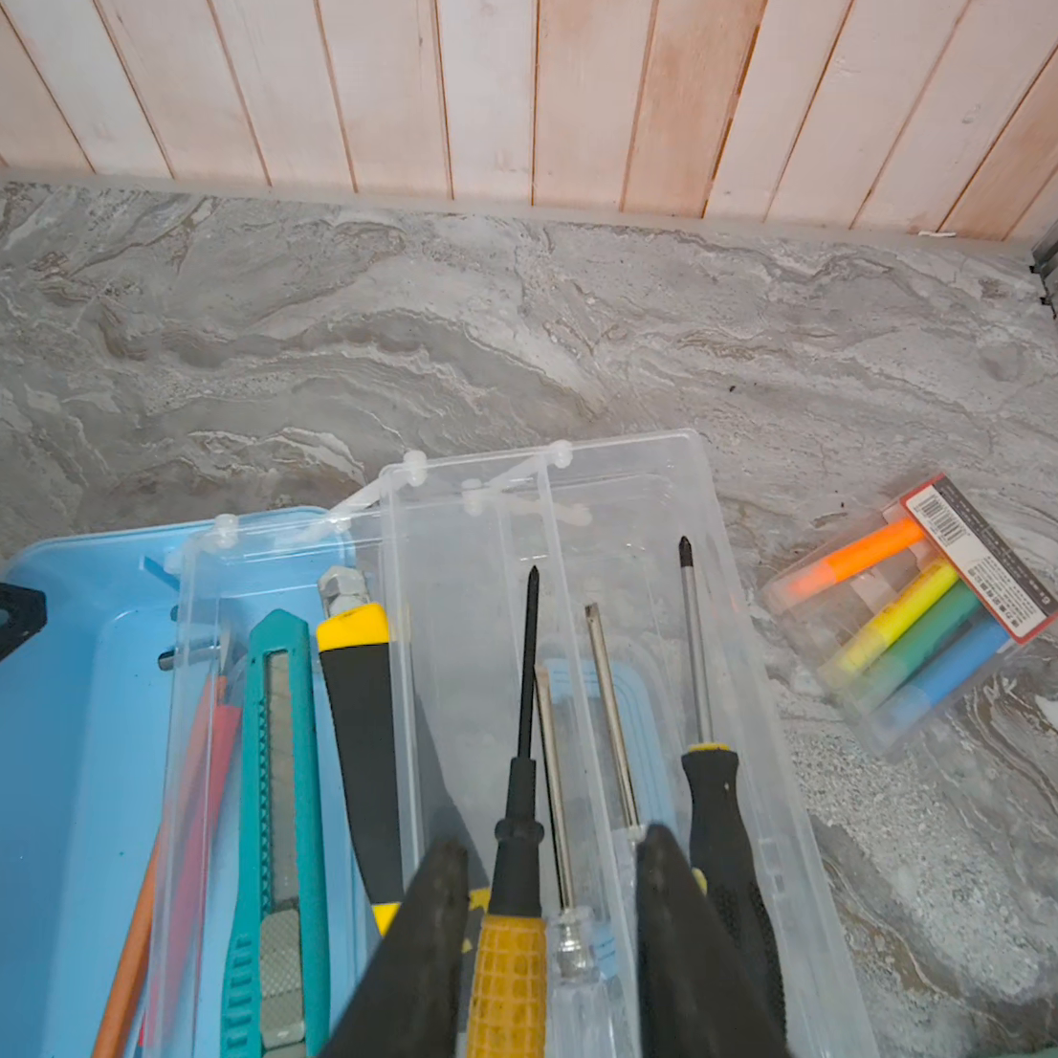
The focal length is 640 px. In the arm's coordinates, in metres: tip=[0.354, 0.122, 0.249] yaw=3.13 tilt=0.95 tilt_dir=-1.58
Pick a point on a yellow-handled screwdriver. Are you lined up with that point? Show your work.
Yellow-handled screwdriver: pixel (506, 982)
Spot straight below the gripper: (529, 867)
Gap right in the picture ≈ -0.007 m
Gap up in the picture ≈ -0.027 m
Picture right, in the arm's axes = (cos(yaw), sin(yaw)) = (cos(3.13), sin(3.13)) = (-1.000, 0.012)
Picture up, in the arm's axes = (-sin(yaw), cos(yaw)) = (-0.012, -1.000)
Move = gap right * picture right + gap up * picture up = -0.007 * (-1.000, 0.012) + (-0.027) * (-0.012, -1.000) = (0.007, 0.027) m
Target = tip + move = (0.354, 0.122) + (0.007, 0.027) = (0.361, 0.149) m
Distance to move = sqrt(0.007^2 + 0.027^2) = 0.028 m
Lined up (within 0.02 m)? 0.028 >= 0.02, so no
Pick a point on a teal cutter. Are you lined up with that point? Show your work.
Teal cutter: pixel (279, 782)
Spot straight below the gripper: (529, 867)
Gap right in the picture ≈ -0.093 m
Gap up in the picture ≈ 0.027 m
Picture right, in the arm's axes = (cos(yaw), sin(yaw)) = (cos(3.13), sin(3.13)) = (-1.000, 0.012)
Picture up, in the arm's axes = (-sin(yaw), cos(yaw)) = (-0.012, -1.000)
Move = gap right * picture right + gap up * picture up = -0.093 * (-1.000, 0.012) + 0.027 * (-0.012, -1.000) = (0.093, -0.028) m
Target = tip + move = (0.354, 0.122) + (0.093, -0.028) = (0.447, 0.094) m
Distance to move = sqrt(0.093^2 + (-0.028)^2) = 0.097 m
Lined up (within 0.02 m)? 0.097 >= 0.02, so no
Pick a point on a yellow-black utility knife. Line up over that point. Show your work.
Yellow-black utility knife: pixel (361, 735)
Spot straight below the gripper: (529, 867)
Gap right in the picture ≈ -0.063 m
Gap up in the picture ≈ 0.041 m
Picture right, in the arm's axes = (cos(yaw), sin(yaw)) = (cos(3.13), sin(3.13)) = (-1.000, 0.012)
Picture up, in the arm's axes = (-sin(yaw), cos(yaw)) = (-0.012, -1.000)
Move = gap right * picture right + gap up * picture up = -0.063 * (-1.000, 0.012) + 0.041 * (-0.012, -1.000) = (0.063, -0.042) m
Target = tip + move = (0.354, 0.122) + (0.063, -0.042) = (0.417, 0.080) m
Distance to move = sqrt(0.063^2 + (-0.042)^2) = 0.076 m
Lined up before moving (within 0.02 m)? 0.076 >= 0.02, so no
